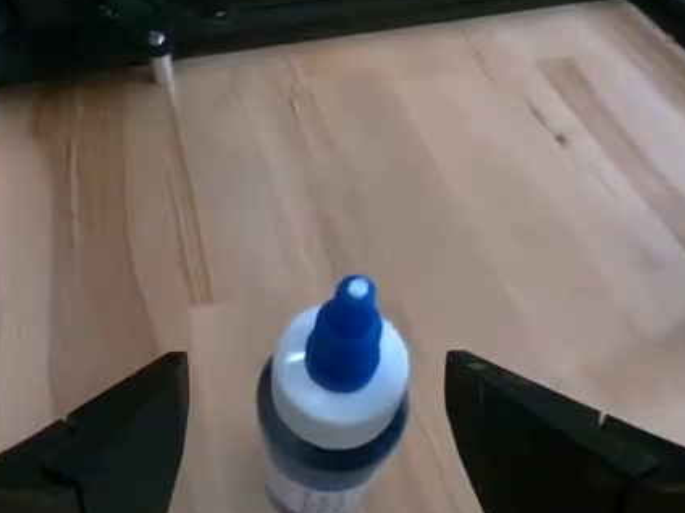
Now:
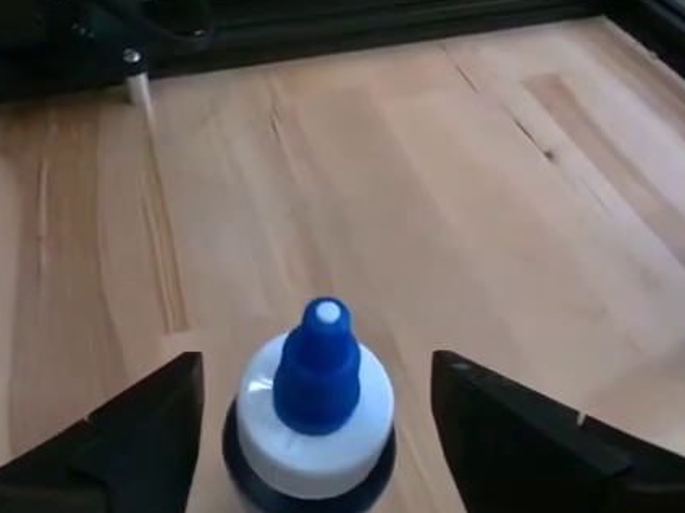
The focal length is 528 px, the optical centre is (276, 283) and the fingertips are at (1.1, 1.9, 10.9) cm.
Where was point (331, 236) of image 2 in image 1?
[348, 214]
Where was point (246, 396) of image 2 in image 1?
[281, 356]
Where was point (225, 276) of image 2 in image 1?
[247, 252]
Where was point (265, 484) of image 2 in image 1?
[293, 434]
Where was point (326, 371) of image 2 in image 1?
[352, 338]
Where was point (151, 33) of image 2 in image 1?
[174, 14]
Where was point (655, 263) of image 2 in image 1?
[656, 246]
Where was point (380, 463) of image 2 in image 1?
[394, 420]
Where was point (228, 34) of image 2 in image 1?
[250, 15]
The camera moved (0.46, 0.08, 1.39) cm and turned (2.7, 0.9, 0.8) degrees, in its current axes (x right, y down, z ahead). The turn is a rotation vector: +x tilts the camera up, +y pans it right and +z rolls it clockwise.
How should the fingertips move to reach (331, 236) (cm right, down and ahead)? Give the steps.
In image 1: (348, 214)
Lens distortion: small
Without the rotation = (348, 214) rotated by (-2.7, -0.9, -0.8) degrees = (338, 238)
Shift in x = 338 - 331 = 7 px, too small to triangulate
Depth by eye ≈ 23.8 cm
Right of the camera = (x - centre x) · depth / focal length = (331 - 276) · 23.8 / 528 = 2.5 cm
Down from the camera = (y - centre y) · depth / focal length = (236 - 283) · 23.8 / 528 = -2.1 cm
Offset = (right, down, depth) - fingertips = (2.5, -2.1, 23.8) - (1.1, 1.9, 10.9) = (1.4, -4.0, 12.9) cm
Between the fingers? no
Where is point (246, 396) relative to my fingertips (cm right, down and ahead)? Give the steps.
In image 1: (281, 356)
Lens distortion: small
Without the rotation = (281, 356) rotated by (-2.7, -0.9, -0.8) degrees = (274, 382)
Shift in x = 274 - 246 = 28 px
Pixels from centre = 274 - 276 = -2 px
Depth = (focal length · move right - pixels from centre · move ahead) / shift = (528 · 0.46 - (-2) · 1.39) / 28 = (242.88 - (-2.78)) / 28 = 245.66 / 28 = 8.8 cm
Right of the camera = (x - centre x) · depth / focal length = (246 - 276) · 8.8 / 528 = -0.5 cm
Down from the camera = (y - centre y) · depth / focal length = (396 - 283) · 8.8 / 528 = 1.9 cm
Offset = (right, down, depth) - fingertips = (-0.5, 1.9, 8.8) - (1.1, 1.9, 10.9) = (-1.6, 0.0, -2.1) cm
Between the fingers? yes
